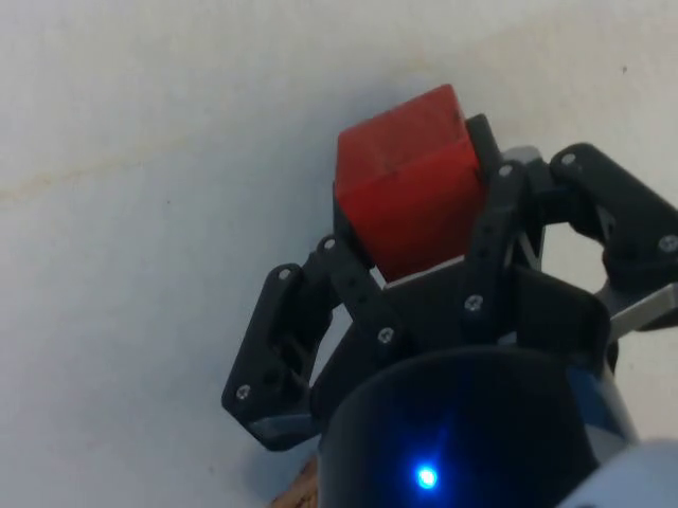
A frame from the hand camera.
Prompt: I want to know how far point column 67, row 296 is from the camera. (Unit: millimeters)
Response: Point column 67, row 296 sits 379 millimeters from the camera.

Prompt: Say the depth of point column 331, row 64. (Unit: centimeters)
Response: The depth of point column 331, row 64 is 29.9 centimeters.

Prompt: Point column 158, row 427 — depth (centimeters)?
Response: The distance between the lens and point column 158, row 427 is 44.8 centimeters.

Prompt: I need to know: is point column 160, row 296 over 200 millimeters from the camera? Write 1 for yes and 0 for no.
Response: 1

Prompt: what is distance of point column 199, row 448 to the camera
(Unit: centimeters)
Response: The camera is separated from point column 199, row 448 by 46.2 centimeters.

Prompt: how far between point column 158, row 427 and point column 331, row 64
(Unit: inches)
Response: The distance separating point column 158, row 427 and point column 331, row 64 is roughly 11.1 inches.

